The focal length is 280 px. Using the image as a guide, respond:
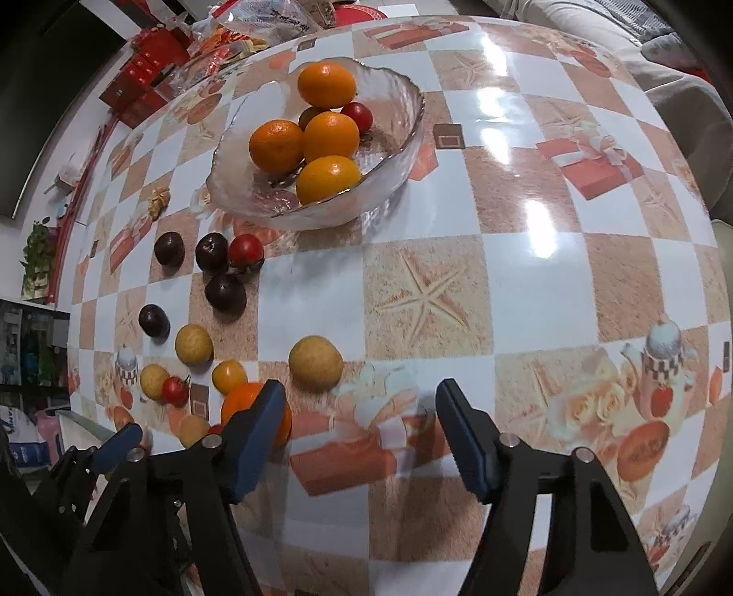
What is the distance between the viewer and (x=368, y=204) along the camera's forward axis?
0.423 ft

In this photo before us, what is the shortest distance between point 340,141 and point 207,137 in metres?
0.179

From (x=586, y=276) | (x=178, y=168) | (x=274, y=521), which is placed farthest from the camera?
(x=178, y=168)

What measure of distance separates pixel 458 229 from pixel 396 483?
14.1 centimetres

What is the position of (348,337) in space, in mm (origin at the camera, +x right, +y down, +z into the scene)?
(-6, 13, 149)

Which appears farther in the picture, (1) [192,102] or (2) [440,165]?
(1) [192,102]

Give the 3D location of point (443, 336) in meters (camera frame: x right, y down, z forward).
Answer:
(0.042, 0.012, 0.137)

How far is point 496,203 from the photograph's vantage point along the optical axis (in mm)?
138

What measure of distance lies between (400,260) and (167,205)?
227 millimetres

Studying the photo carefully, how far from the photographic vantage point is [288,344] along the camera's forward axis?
6.18 inches

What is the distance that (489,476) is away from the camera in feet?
0.198

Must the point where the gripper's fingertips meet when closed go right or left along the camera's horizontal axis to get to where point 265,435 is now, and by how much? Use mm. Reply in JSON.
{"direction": "left", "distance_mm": 35}

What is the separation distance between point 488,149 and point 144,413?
1.099 ft

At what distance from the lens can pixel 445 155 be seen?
150 millimetres

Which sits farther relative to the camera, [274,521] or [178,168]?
[178,168]

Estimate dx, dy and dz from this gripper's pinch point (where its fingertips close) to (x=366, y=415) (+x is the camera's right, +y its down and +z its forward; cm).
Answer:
(0.2, 1.7, 1.1)

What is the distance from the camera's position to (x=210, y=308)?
176 millimetres

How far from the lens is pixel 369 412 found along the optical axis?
140 millimetres

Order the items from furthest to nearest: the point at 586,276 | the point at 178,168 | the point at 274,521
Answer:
the point at 178,168, the point at 274,521, the point at 586,276

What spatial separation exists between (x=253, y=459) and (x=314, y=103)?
18.7cm

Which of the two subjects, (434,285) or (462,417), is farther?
(434,285)

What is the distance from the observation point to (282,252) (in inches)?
6.56

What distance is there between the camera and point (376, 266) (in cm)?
15.0

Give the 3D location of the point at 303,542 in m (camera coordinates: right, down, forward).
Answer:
(-0.036, 0.148, 0.135)

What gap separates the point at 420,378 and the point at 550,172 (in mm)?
150

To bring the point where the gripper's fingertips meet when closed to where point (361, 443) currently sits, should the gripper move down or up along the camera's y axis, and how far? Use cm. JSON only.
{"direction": "down", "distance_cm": 3.2}

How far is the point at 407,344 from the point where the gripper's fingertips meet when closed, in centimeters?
3.3
